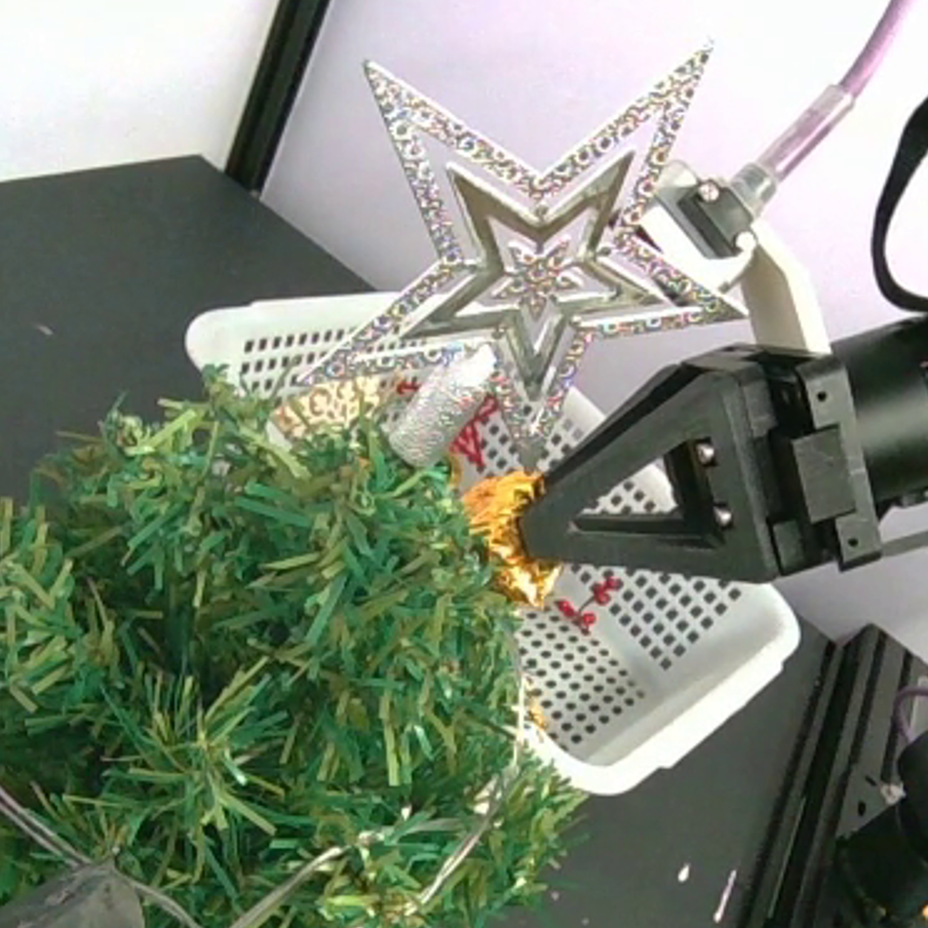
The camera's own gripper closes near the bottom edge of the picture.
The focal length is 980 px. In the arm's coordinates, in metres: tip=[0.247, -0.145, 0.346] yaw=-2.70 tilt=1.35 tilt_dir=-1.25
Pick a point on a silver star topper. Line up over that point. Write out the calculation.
Silver star topper: at (547, 270)
Going straight down, the gripper lands: below the image
Offset right in the image ~ -0.008 m
Offset up in the image ~ 0.126 m
Image right, in the arm's axes = (cos(yaw), sin(yaw)) = (cos(-2.70), sin(-2.70)) = (-0.904, -0.427)
Image up, in the arm's axes = (-sin(yaw), cos(yaw)) = (0.427, -0.904)
Move = offset right * image right + offset up * image up = -0.008 * (-0.904, -0.427) + 0.126 * (0.427, -0.904) = (0.061, -0.110) m
New position = tip + move = (0.247, -0.145) + (0.061, -0.110) = (0.308, -0.255) m
Distance to move = sqrt(0.061**2 + (-0.110)**2) = 0.126 m
Lined up before the move (within 0.02 m)? 0.126 >= 0.02, so no
